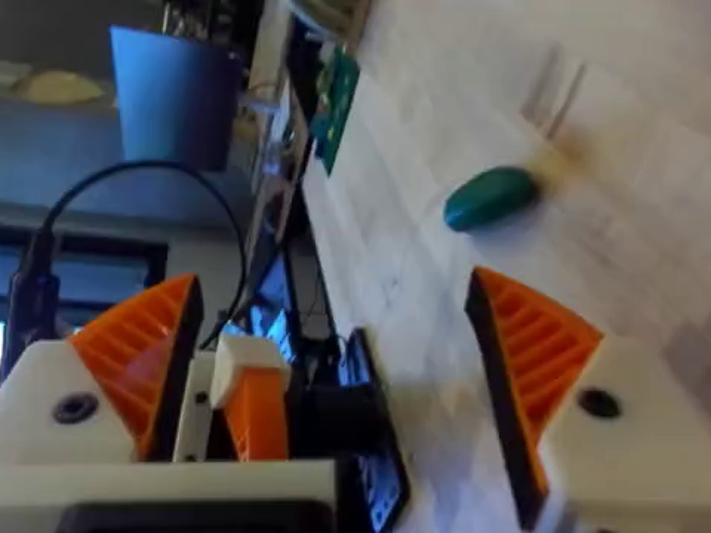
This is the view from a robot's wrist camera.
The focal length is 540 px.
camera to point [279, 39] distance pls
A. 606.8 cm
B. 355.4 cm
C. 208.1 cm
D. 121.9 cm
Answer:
C
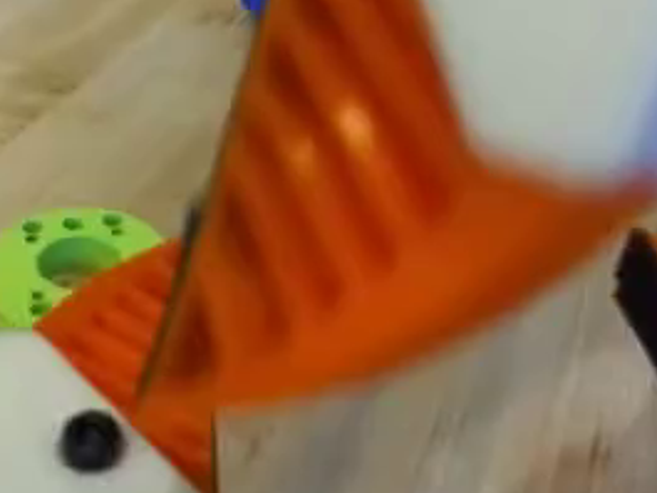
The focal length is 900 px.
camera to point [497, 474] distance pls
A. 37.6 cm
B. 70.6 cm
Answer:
A
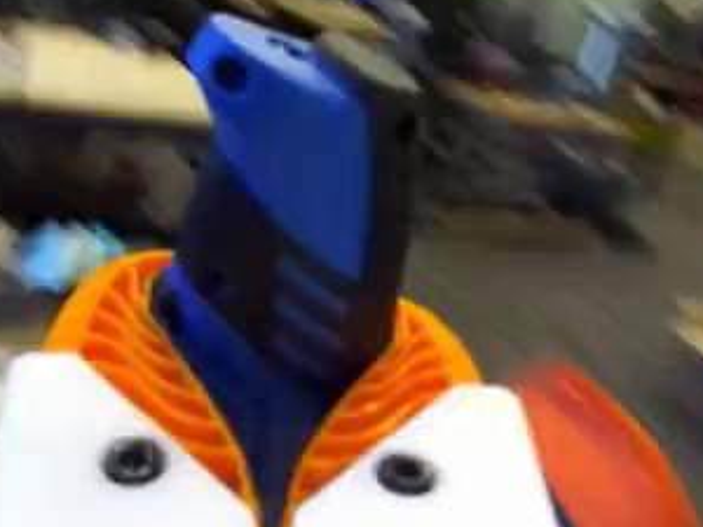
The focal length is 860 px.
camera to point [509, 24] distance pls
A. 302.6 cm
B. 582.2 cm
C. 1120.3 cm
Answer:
B
